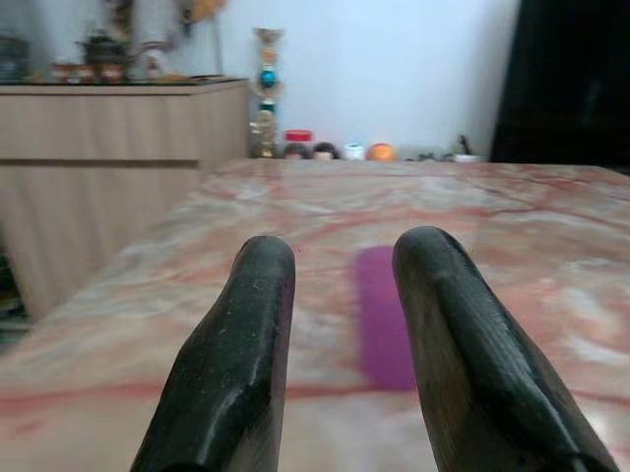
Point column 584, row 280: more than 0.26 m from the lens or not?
Yes.
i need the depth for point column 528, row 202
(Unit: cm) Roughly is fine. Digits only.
68
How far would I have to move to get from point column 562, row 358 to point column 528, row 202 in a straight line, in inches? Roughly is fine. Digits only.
17
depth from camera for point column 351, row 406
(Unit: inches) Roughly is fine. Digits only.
10
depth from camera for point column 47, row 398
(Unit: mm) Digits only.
271
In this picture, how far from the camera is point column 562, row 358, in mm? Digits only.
303
